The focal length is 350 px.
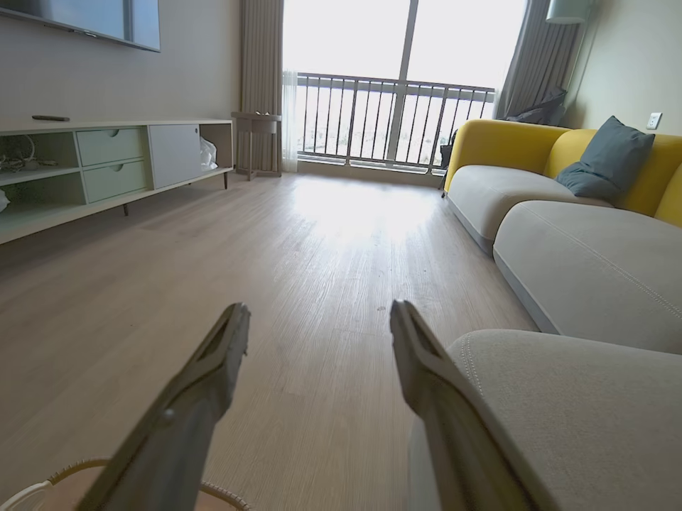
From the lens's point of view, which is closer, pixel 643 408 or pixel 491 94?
pixel 643 408

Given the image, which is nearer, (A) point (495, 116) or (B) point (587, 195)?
(B) point (587, 195)

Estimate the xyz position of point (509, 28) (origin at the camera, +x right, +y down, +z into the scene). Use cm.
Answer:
(137.3, -185.0, 290.2)

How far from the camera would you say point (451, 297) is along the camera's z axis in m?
1.30

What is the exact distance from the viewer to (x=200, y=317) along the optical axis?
3.285 ft

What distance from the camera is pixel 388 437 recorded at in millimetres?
719

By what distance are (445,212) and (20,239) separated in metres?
2.32

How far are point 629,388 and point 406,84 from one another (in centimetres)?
324.1

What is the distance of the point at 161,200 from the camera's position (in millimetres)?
2071

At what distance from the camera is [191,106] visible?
242.1cm

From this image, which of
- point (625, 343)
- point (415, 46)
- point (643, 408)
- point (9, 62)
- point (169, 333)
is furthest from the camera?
point (415, 46)

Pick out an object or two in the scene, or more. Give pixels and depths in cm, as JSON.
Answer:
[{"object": "balcony door", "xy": [396, 85], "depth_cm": 317.5}, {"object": "seat", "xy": [609, 418], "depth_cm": 35.1}]

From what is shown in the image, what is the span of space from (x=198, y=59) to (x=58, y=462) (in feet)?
8.55

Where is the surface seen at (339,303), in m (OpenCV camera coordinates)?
(-0.006, 0.159, 1.166)

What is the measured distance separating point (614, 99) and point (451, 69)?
4.286 feet

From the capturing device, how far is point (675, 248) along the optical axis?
904mm

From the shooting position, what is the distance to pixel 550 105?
2762 mm

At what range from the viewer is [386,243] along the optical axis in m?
1.75
